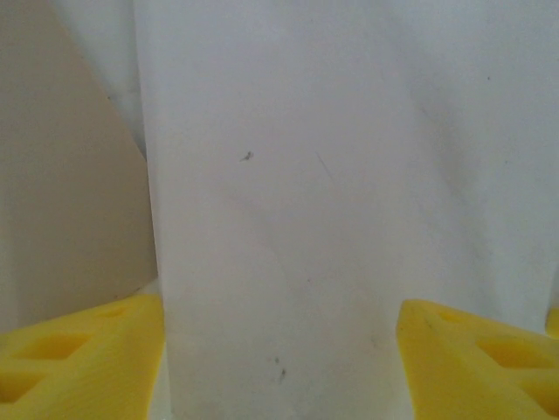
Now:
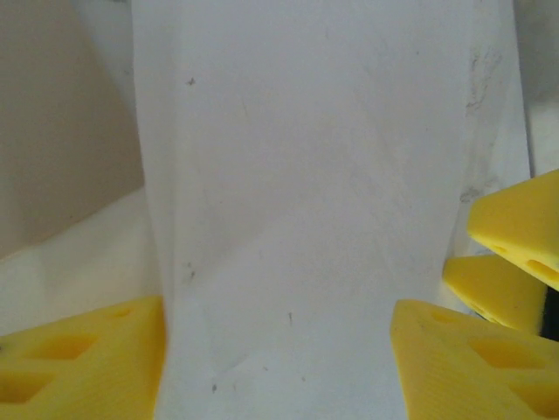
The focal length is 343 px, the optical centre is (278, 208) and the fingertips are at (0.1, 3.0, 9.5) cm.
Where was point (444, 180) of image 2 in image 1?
[538, 214]
